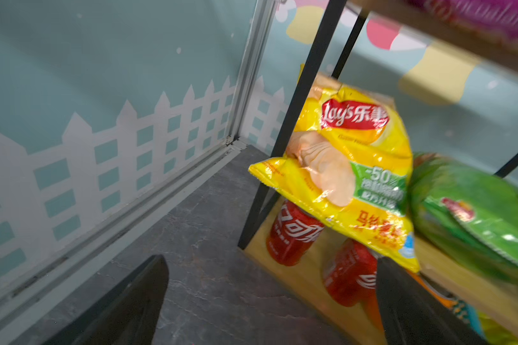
> If the camera fired its flash, would the purple packet at pixel column 506, row 2 catch less of that light than the yellow snack packet at pixel column 343, row 171?
no
> Asked to hand over the left-hand one of the two as seen in the picture, which would you give, the yellow snack packet at pixel column 343, row 171 or the purple packet at pixel column 506, row 2?
the yellow snack packet
> If the purple packet at pixel column 506, row 2 were packed so it is in the same image column as the yellow snack packet at pixel column 343, row 171, would that mean pushing it left?
yes
> Moving straight from the camera at a steady speed, which of the purple packet at pixel column 506, row 2 or the yellow snack packet at pixel column 343, row 171 would be reached sooner?
the purple packet
